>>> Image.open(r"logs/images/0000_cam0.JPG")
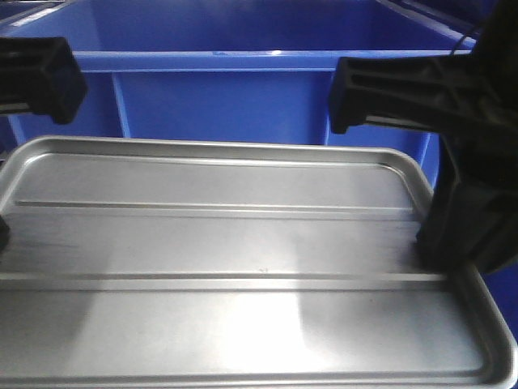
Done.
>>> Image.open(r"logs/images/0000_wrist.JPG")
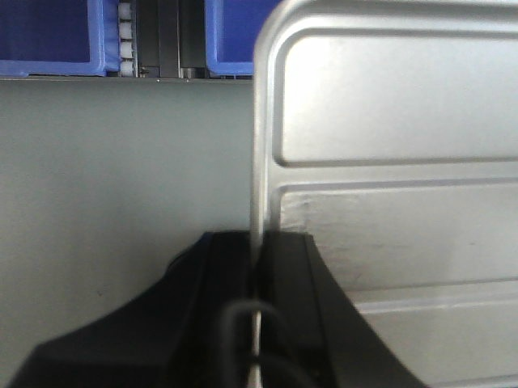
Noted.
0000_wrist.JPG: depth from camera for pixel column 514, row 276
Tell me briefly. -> That's 15.0 centimeters.
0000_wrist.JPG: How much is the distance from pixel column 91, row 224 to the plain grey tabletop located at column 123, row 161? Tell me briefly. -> approx 16.2 centimeters
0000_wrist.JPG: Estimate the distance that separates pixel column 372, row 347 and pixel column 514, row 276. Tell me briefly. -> I'd say 11.6 centimeters.
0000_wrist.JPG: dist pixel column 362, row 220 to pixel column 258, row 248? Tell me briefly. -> My estimate is 4.2 centimeters.
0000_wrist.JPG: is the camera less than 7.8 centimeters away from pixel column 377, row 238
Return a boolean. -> false
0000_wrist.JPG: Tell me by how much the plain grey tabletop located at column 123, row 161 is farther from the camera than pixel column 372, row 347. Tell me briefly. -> Approximately 86.3 centimeters.
